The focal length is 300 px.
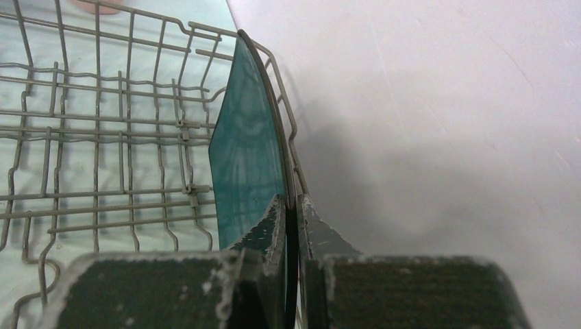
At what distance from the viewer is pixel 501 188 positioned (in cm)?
19.2

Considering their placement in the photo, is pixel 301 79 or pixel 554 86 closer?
pixel 554 86

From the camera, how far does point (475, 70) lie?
19.6 cm

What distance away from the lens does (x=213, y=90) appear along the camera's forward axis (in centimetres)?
39.4

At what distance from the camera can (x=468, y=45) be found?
19.8 centimetres

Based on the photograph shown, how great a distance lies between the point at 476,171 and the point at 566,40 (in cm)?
8.8

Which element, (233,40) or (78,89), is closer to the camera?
(78,89)

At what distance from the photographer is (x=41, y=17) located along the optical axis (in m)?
0.335

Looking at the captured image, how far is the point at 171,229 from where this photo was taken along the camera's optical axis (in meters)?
0.286

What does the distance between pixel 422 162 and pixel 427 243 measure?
2.62 inches

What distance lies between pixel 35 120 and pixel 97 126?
0.165 ft

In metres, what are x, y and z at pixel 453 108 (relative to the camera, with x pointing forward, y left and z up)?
(0.211, -0.116, 0.040)

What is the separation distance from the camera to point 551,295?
176 mm

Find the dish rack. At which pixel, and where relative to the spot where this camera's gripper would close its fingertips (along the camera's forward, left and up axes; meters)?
(96,114), offset (0.157, 0.206, 0.071)

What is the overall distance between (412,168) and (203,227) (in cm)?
20.7

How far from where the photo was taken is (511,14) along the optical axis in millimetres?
176

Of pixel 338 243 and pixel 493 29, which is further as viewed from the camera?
pixel 493 29

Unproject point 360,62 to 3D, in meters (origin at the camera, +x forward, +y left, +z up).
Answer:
(0.277, -0.063, 0.096)
